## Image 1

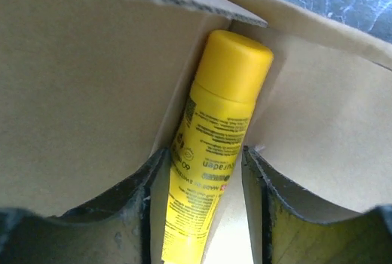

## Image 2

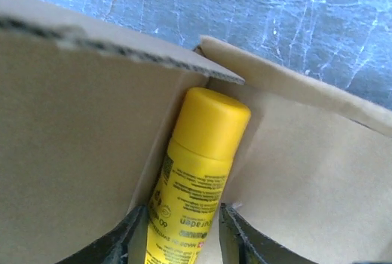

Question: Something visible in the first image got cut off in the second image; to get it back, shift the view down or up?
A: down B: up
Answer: A: down

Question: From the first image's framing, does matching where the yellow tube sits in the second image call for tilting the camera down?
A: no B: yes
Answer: A: no

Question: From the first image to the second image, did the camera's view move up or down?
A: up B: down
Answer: A: up

